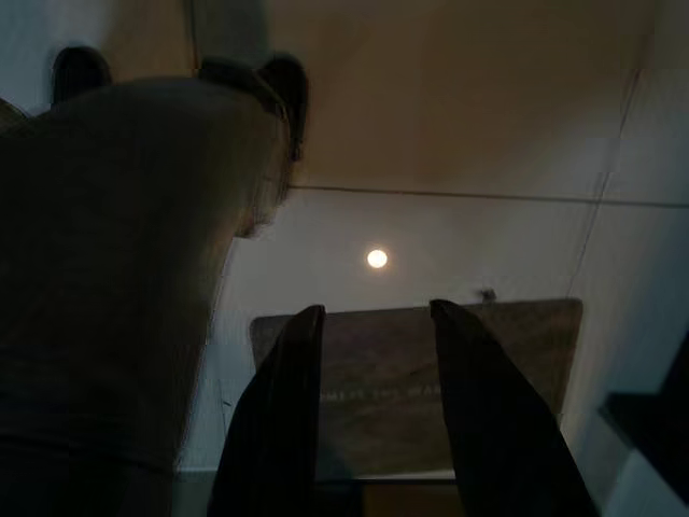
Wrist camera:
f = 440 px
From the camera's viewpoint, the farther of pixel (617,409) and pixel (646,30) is pixel (617,409).
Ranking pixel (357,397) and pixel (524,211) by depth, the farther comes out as pixel (357,397).
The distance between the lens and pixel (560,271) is 69.5 cm.
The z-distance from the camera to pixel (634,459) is 73.6 cm.
